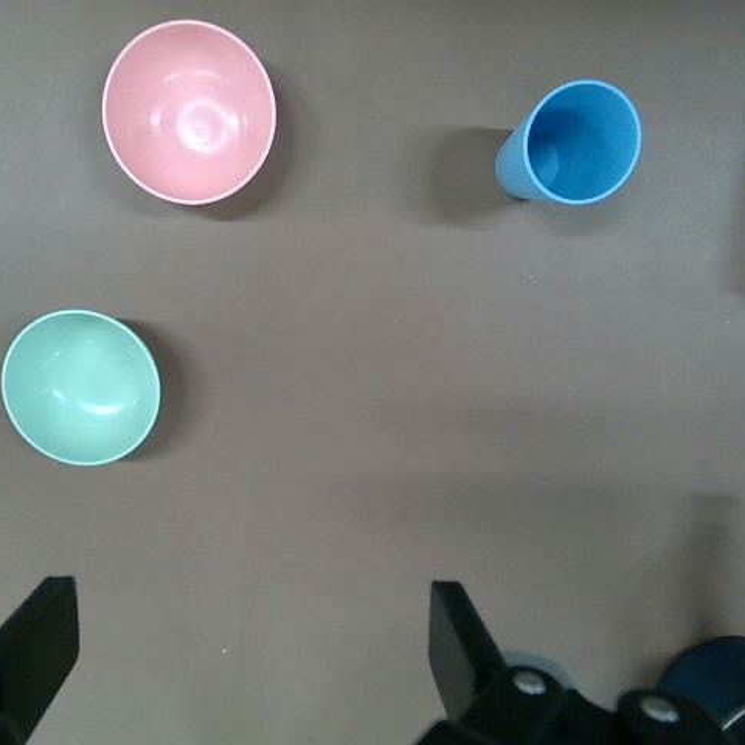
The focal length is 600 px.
Operator: The pink bowl seen at <190, 112>, left of the hand or right of it?
Robot: left
Operator: Based on the wrist camera, what up or down move of the end effector aligns it with the pink bowl seen at <190, 112>? (in cm)
Robot: up by 23.9
Operator: How far must the jaws travel forward to reach the level of the pink bowl seen at <190, 112>? (in cm) Digits only.
Robot: 37.0
Operator: How far is the green bowl seen at <79, 376> from me, looking through this camera? (in cm) Digits only.
Robot: 55.2
